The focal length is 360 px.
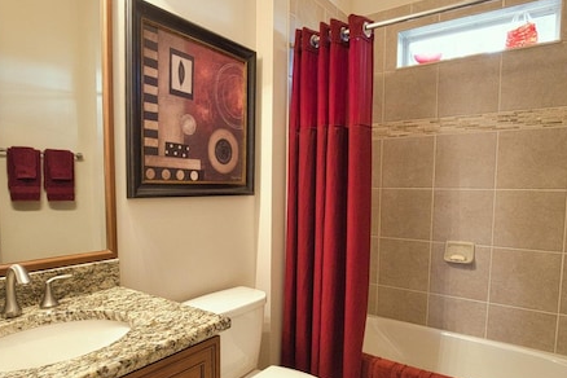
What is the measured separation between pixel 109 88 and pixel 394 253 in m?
1.98

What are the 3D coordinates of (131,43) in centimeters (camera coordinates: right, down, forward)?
(-54, -51, 126)

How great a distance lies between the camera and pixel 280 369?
1.50 m

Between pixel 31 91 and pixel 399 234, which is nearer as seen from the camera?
pixel 31 91

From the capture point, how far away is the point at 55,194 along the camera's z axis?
1084 millimetres

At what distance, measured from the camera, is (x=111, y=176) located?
121 cm

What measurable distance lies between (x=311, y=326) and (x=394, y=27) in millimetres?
1934

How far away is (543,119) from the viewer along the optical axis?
6.79 feet

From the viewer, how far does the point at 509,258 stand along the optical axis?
2.13 m

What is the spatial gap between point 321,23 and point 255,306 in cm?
139

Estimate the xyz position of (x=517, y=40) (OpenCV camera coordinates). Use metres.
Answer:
(1.29, -0.82, 2.19)

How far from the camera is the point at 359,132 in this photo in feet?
5.61

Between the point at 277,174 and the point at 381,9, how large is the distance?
1.46 meters

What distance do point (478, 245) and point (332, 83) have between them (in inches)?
51.7

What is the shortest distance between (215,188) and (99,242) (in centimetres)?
57

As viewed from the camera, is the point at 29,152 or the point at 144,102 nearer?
the point at 29,152

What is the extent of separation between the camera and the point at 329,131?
5.78 ft

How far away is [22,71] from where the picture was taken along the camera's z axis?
1.02m

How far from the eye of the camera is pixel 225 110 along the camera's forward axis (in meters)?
1.66

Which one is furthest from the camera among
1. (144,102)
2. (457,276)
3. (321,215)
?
(457,276)

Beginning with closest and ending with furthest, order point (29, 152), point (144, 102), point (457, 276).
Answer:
point (29, 152) → point (144, 102) → point (457, 276)

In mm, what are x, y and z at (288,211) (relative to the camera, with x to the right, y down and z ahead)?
(17, 122, 1873)

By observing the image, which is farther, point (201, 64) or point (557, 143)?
point (557, 143)
